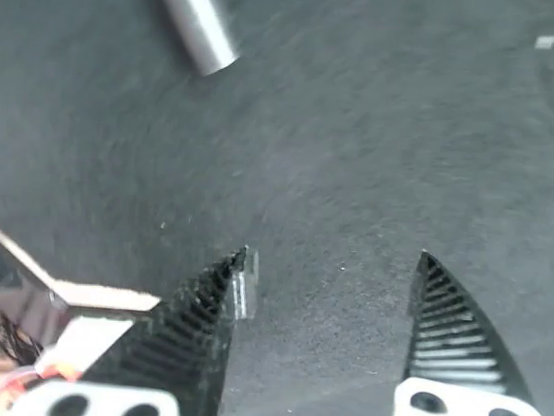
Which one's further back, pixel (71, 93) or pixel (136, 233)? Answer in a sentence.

Of pixel (71, 93) and pixel (136, 233), the one farther from the camera is pixel (136, 233).

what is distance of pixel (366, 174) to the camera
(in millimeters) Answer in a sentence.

The distance between the lens and pixel (366, 174) is 199 millimetres.

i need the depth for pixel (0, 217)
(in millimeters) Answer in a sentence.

From where the picture was taken, pixel (0, 217) is about 223 millimetres away.

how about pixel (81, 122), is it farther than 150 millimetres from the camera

Yep

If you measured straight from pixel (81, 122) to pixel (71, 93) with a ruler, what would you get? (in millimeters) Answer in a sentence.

The straight-line distance between pixel (81, 122) and pixel (71, 93) is 13 millimetres.

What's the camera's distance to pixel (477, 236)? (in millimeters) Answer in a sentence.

From the viewpoint of this photo, pixel (477, 236) is 214 millimetres away.

